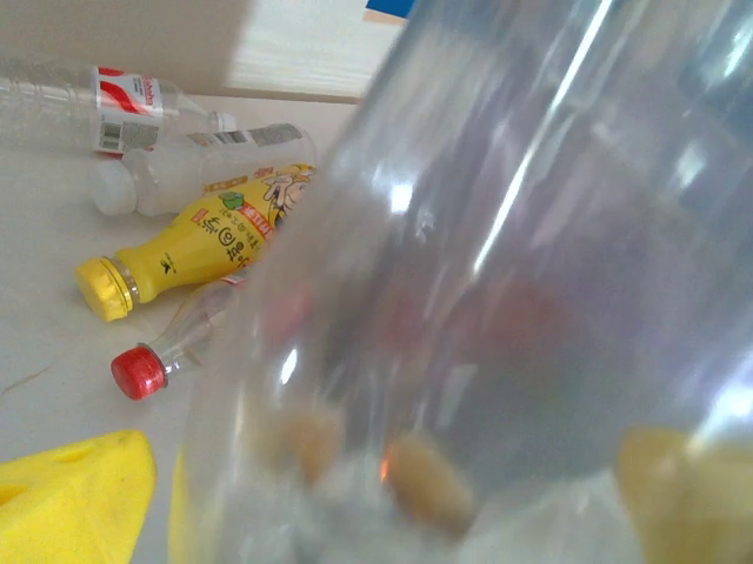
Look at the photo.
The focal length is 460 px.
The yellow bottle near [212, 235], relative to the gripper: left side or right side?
left
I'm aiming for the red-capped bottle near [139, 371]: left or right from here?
left
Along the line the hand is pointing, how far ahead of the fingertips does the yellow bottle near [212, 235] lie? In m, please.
~0.248 metres
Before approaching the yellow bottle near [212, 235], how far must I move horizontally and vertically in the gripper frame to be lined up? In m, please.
0.124 metres left, then 0.044 metres down
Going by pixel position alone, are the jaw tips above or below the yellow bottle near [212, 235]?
below
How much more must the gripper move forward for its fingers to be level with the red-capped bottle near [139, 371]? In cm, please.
~14.9 centimetres
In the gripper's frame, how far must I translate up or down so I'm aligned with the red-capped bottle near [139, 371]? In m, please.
0.092 metres down
